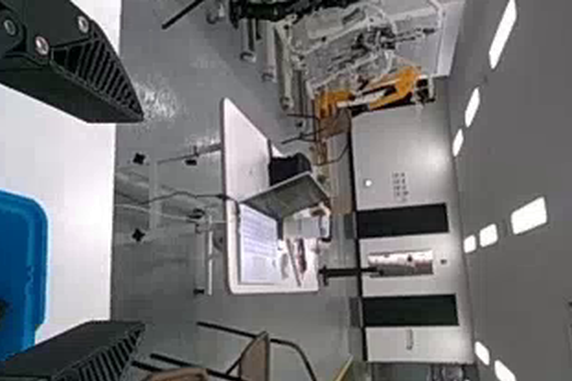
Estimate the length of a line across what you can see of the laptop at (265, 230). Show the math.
Physical size ≈ 35.3 cm
Edge pixels: (239, 276), (300, 173)
Size in pixels = √((300 − 239)² + (276 − 173)²) = 120 px
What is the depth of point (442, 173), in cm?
830.6
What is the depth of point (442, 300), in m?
8.60
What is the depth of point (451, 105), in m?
8.24
